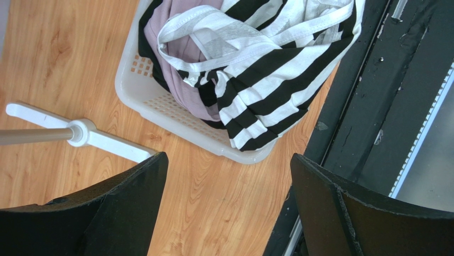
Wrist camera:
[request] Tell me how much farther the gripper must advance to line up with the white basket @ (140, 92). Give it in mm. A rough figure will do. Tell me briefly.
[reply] Around 204mm to go.
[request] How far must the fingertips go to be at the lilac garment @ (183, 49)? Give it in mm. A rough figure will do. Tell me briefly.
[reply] Roughly 190mm.
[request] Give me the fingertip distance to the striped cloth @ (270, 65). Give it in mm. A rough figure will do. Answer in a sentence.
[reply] I estimate 127mm.
